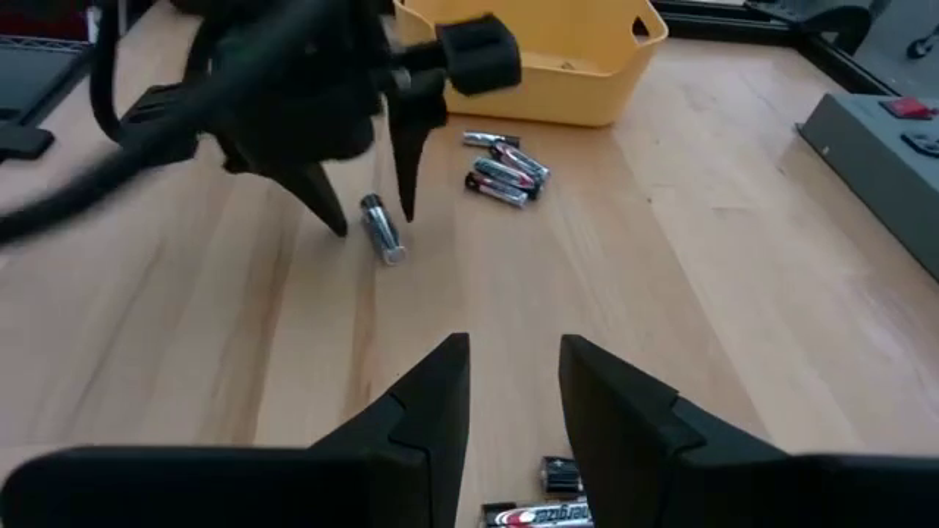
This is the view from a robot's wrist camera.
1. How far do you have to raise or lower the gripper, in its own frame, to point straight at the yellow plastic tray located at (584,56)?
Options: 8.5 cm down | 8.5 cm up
8.5 cm up
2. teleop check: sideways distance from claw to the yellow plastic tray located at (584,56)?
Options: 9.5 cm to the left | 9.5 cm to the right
9.5 cm to the right
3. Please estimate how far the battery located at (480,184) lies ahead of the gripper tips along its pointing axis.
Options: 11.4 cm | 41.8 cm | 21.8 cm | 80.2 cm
21.8 cm
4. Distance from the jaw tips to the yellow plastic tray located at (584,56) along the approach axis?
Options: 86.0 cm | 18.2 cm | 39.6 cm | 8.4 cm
39.6 cm
